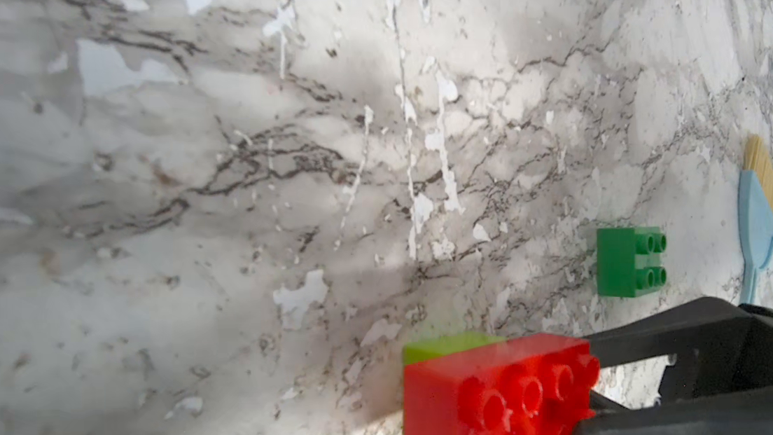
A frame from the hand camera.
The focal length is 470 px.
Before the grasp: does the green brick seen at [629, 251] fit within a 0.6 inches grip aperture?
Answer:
no
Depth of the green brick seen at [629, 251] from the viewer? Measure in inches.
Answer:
8.8 inches
